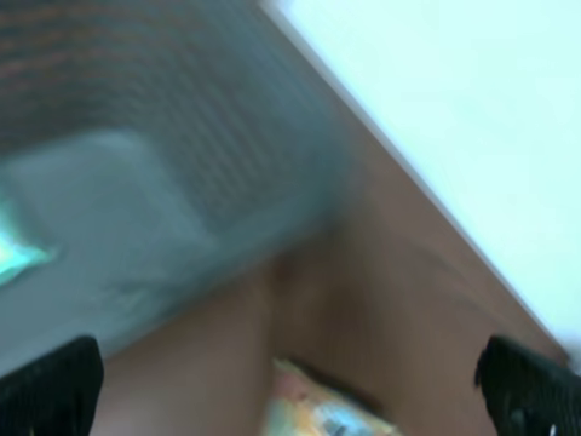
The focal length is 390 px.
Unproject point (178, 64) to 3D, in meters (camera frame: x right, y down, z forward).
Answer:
(-0.110, -0.150, 0.384)

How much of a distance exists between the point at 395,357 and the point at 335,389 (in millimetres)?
90

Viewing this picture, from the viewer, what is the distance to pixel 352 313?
49.6 centimetres

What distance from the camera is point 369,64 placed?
0.653 meters

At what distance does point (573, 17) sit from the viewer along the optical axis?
0.416 meters

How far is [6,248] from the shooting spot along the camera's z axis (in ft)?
1.165

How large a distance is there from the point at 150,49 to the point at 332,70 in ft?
1.203

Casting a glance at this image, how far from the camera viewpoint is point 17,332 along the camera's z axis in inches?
13.77

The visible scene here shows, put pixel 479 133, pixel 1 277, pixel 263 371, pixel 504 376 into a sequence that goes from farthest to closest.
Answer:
pixel 479 133, pixel 263 371, pixel 1 277, pixel 504 376

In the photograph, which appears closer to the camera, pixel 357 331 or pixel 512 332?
pixel 357 331

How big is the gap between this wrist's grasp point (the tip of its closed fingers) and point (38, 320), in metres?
0.355

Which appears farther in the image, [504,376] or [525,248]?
[525,248]

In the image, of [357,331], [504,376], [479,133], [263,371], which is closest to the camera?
[504,376]

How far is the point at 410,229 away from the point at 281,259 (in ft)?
0.695

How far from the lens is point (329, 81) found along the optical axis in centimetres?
66.9

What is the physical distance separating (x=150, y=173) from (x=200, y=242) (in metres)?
0.102

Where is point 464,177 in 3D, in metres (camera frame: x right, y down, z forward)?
(0.262, -0.061, 0.595)

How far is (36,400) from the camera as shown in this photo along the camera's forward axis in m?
0.075

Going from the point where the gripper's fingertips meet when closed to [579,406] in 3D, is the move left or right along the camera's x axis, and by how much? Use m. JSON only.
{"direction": "right", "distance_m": 0.048}

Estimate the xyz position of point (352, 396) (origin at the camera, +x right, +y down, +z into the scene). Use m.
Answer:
(0.072, 0.206, 0.451)

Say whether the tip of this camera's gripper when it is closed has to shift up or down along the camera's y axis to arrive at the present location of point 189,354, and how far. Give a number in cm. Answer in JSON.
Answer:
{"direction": "down", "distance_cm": 11.1}

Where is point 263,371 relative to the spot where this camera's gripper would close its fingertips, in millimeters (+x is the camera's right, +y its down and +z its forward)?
(-28, 135, 337)

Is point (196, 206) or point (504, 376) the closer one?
point (504, 376)

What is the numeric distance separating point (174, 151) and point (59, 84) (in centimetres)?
13.0

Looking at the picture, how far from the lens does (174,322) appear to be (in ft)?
1.390

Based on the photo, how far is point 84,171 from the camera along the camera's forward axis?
1.406 feet

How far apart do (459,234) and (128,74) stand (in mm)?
507
